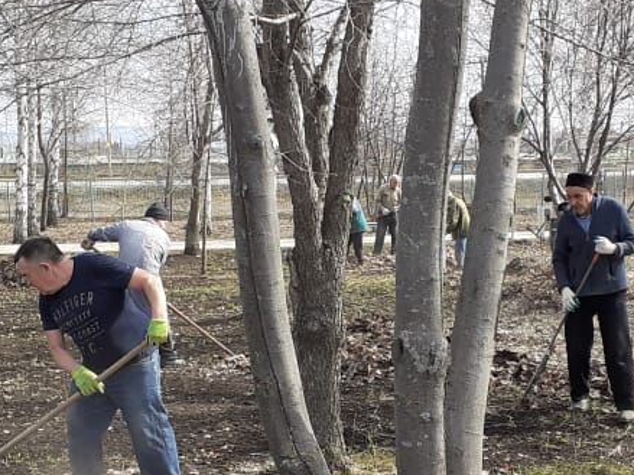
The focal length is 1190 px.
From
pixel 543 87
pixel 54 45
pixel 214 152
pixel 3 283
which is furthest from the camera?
pixel 214 152

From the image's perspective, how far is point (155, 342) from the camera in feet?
20.5

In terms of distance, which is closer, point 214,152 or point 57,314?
point 57,314

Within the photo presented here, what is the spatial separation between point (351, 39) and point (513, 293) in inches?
389

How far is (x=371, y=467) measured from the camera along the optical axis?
7074 millimetres

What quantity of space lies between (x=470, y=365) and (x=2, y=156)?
4989cm

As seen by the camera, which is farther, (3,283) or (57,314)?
(3,283)

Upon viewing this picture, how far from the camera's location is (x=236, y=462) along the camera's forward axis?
744 centimetres

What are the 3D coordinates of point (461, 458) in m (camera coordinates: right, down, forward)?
(0.44, 0.68, 3.60)

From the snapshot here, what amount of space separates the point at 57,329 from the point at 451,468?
3.40 metres

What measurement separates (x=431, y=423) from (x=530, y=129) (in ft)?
39.9

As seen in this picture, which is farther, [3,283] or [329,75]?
[3,283]

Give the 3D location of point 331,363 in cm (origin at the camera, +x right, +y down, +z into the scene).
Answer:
(8, 73, 690)

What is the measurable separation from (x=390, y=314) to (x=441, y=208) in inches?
419

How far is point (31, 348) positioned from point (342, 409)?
191 inches

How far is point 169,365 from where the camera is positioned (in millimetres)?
11218

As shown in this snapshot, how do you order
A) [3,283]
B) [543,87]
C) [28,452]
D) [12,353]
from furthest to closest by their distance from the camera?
[3,283]
[543,87]
[12,353]
[28,452]

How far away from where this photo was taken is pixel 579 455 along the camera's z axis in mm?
7391

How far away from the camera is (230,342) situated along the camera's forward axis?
12.9 m

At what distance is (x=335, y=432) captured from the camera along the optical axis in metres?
6.97

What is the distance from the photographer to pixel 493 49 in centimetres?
359

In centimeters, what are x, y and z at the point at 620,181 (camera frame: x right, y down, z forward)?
(1020, -189, 3991)

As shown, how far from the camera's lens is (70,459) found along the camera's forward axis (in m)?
6.79
